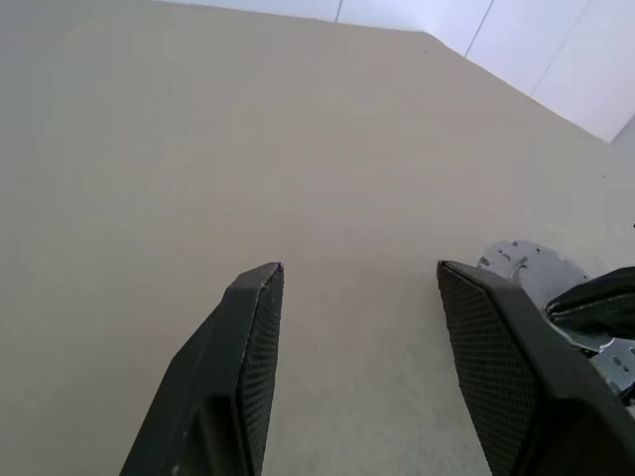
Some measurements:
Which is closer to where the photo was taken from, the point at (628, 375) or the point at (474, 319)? the point at (474, 319)
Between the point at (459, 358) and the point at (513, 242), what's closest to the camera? the point at (459, 358)
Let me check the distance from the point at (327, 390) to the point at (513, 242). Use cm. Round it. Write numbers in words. fourteen centimetres
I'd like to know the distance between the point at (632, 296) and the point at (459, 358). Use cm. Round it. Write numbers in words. fourteen centimetres
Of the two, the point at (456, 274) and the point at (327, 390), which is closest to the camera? the point at (456, 274)
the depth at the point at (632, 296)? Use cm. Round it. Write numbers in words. seventeen centimetres
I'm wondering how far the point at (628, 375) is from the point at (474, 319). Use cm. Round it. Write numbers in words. seventeen centimetres
